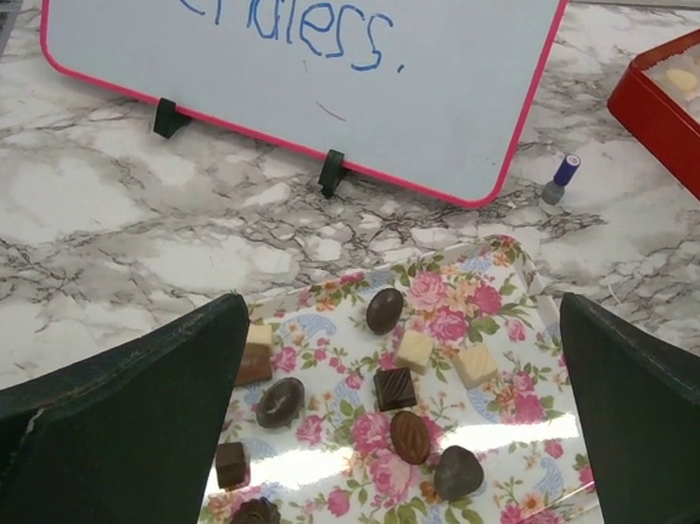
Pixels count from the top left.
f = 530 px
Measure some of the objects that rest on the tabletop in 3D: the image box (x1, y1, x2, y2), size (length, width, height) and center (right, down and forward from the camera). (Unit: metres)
- black stand: [319, 150, 348, 199], [0.024, 0.017, 0.036], [-0.015, -0.070, 0.452] m
- black stand: [153, 98, 191, 139], [0.030, 0.017, 0.033], [-0.154, -0.121, 0.478] m
- blue marker: [542, 153, 581, 204], [0.015, 0.015, 0.053], [0.186, -0.070, 0.448] m

